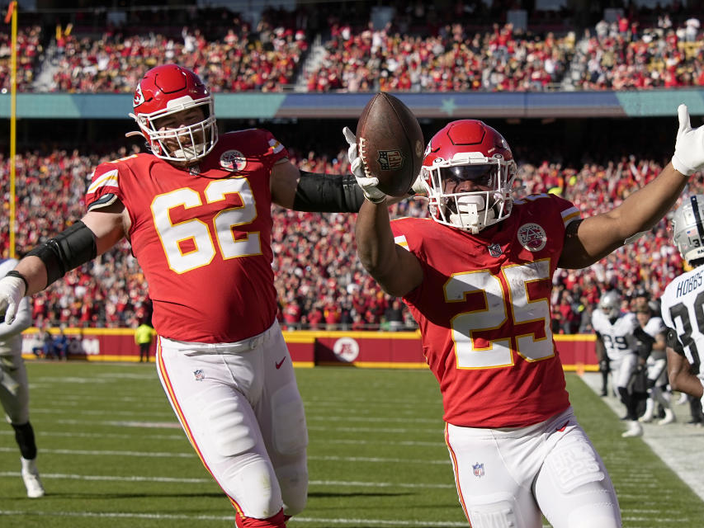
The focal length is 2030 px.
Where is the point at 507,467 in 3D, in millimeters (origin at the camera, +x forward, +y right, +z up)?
(6566, 502, -658)

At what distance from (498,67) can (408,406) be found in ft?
86.1

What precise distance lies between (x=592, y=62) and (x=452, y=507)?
127ft

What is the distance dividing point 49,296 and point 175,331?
41.6m

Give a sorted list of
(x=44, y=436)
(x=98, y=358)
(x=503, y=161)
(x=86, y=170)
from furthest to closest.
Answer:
(x=86, y=170)
(x=98, y=358)
(x=44, y=436)
(x=503, y=161)

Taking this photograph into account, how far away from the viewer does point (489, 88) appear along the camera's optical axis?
5113 cm

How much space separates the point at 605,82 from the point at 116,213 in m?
43.0

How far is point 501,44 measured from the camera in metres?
53.3

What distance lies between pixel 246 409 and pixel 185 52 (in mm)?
51407

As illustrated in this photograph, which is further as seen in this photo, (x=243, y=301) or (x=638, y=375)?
(x=638, y=375)

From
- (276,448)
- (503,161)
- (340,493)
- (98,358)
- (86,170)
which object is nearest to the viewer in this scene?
(503,161)

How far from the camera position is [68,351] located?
1874 inches

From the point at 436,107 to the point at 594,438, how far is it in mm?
30217

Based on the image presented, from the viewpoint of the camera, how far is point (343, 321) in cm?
4416

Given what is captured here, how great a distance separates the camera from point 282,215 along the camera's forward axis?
50735 mm

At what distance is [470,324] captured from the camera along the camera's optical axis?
677 centimetres

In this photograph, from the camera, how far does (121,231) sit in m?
8.21

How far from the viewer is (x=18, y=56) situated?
6030 cm

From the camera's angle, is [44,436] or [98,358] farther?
[98,358]

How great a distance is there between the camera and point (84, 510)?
44.3 ft

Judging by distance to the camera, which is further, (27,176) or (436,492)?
(27,176)

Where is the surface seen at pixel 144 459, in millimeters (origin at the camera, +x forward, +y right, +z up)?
(18376, -1879, -1763)

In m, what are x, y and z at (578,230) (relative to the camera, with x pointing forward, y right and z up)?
(6.99, 0.78, 0.12)
